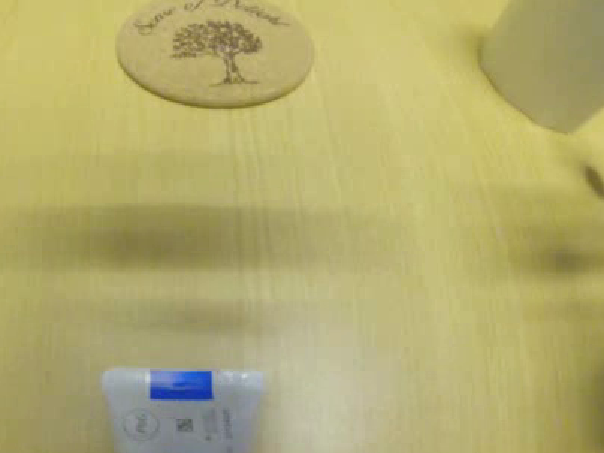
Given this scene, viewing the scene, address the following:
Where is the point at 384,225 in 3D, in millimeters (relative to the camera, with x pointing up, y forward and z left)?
(1, 200, -35)

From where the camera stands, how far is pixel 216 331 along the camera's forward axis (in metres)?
0.161

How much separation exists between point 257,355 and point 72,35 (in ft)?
0.699

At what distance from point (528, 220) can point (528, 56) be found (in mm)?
108

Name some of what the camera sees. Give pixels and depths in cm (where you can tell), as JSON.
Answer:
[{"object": "cup", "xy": [567, 41]}, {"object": "round cork coaster", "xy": [216, 48], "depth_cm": 23.6}]

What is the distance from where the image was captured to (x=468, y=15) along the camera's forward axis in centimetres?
31.9

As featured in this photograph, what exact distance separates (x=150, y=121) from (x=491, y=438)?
210 mm

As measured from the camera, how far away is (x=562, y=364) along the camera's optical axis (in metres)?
0.193

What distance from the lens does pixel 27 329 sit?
145 mm

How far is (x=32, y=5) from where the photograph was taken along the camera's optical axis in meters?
0.234

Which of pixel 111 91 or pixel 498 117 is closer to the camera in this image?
pixel 111 91

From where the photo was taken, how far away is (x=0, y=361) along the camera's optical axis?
0.137 m

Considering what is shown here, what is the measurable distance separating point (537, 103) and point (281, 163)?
16.7 cm

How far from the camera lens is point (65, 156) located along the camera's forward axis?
183 millimetres

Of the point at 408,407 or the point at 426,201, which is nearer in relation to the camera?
the point at 408,407

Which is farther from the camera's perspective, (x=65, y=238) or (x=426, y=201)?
(x=426, y=201)

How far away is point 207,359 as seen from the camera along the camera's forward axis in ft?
0.510

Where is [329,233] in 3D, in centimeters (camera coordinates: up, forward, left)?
(-0.3, 19.1, -1.1)
